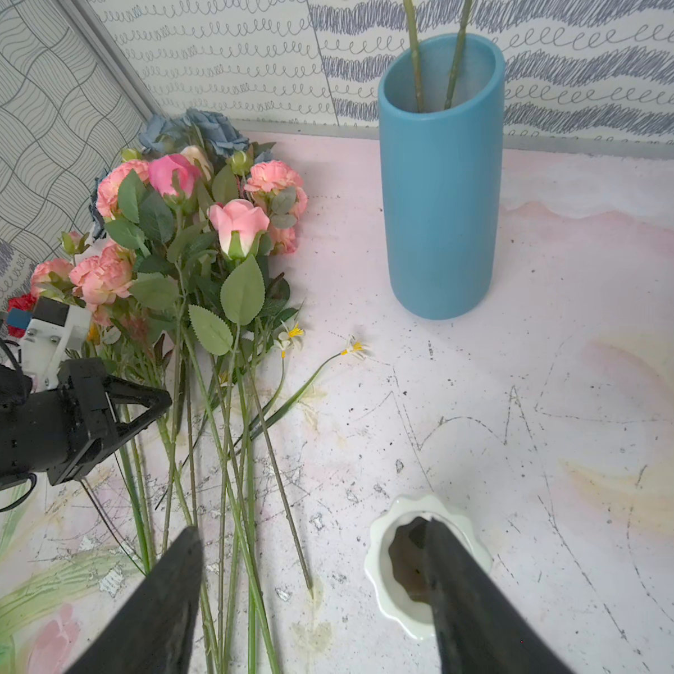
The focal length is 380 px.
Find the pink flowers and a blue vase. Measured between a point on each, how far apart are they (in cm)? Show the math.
Pink flowers: pixel (238, 226), depth ≈ 38.5 cm
Blue vase: pixel (438, 175), depth ≈ 23.6 cm
Offset in the image plane ≈ 15.2 cm
Depth offset = 38.5 − 23.6 = 14.9 cm
Distance = √(offset in the image plane² + depth offset²) = √(15.2² + 14.9²) = 21.3 cm
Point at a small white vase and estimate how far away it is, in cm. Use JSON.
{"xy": [382, 560], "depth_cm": 16.7}
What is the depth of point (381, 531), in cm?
17.1
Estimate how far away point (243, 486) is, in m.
0.382
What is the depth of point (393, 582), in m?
0.166
